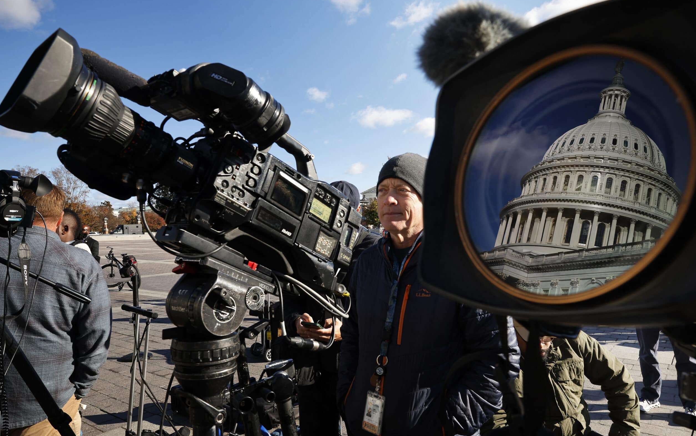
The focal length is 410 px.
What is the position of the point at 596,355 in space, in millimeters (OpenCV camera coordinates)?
(1628, 897, 2707)

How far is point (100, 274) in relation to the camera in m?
2.63

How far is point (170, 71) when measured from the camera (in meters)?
1.73

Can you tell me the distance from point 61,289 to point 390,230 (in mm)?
1769

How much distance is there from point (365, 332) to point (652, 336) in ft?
13.0

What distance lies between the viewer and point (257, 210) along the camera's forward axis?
1.92 metres

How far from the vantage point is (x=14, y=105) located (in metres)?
1.26

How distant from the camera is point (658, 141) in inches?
17.2

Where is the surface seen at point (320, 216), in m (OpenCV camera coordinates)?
(-0.14, -0.01, 2.18)

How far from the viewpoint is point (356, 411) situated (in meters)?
1.85

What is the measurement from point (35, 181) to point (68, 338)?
964 millimetres

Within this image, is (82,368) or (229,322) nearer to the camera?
(229,322)

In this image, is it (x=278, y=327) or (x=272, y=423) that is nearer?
(x=278, y=327)

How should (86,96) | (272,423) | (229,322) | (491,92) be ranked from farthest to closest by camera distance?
(272,423) > (229,322) > (86,96) > (491,92)

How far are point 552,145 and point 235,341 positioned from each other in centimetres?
159

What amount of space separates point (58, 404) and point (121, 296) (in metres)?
8.96

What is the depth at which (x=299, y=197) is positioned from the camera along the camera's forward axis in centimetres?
208

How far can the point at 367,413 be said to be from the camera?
1778 mm

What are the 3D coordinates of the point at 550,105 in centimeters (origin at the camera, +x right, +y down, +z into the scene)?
(26, -15, 54)

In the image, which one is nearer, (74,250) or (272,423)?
(74,250)

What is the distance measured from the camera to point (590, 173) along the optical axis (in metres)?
0.50

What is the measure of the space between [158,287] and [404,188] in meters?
10.7

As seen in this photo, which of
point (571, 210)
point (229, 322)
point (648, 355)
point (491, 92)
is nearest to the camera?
point (571, 210)
